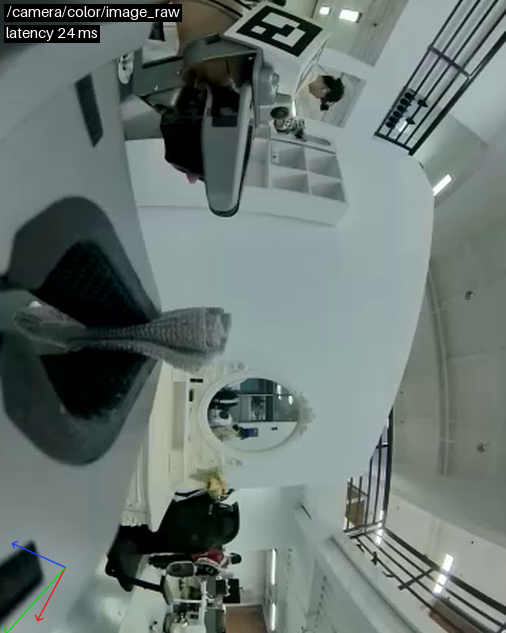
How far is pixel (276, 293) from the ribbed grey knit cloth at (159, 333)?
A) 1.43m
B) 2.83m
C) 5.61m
A)
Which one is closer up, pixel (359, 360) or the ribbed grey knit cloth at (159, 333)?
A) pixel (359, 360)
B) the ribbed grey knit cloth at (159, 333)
B)
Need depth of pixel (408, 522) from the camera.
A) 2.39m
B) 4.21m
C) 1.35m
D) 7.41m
A)
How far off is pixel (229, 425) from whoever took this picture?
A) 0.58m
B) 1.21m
B)
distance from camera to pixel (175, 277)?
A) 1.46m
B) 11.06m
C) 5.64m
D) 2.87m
A)
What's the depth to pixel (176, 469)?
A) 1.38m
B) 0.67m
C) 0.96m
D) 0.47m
C)
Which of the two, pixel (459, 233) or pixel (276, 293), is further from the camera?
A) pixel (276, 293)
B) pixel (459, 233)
B)
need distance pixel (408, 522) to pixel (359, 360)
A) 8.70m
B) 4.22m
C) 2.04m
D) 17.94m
B)
